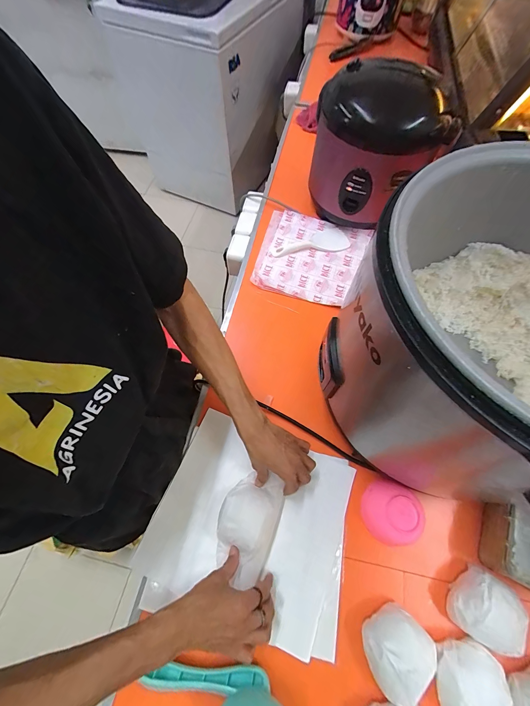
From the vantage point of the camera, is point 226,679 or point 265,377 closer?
point 226,679

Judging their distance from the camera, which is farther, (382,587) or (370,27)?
(370,27)

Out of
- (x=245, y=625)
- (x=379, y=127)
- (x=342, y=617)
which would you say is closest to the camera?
(x=245, y=625)

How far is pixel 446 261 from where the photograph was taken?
0.45 metres

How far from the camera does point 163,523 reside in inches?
16.72

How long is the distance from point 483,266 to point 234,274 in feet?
1.63

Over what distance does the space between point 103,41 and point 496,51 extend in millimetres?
1536

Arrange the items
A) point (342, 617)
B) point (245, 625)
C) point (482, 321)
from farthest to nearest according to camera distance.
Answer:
point (482, 321) > point (342, 617) > point (245, 625)

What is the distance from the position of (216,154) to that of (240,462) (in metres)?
1.42

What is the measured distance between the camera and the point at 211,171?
1.44 metres

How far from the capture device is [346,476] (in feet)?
1.50

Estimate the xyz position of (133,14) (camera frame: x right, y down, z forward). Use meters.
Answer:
(-0.529, -1.362, 1.116)

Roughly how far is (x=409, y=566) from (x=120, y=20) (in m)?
2.03

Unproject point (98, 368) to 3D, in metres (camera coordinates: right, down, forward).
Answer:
(-0.163, 0.015, 0.272)

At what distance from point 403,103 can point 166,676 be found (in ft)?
3.44

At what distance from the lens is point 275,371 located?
0.67m

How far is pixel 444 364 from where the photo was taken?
0.21m

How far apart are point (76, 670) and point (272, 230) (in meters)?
0.76

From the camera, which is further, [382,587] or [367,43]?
[367,43]

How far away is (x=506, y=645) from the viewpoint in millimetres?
343

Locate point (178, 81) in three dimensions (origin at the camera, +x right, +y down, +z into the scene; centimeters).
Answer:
(-36.3, -114.1, 116.8)

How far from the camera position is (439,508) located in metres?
0.46

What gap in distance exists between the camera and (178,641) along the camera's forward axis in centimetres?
29.4
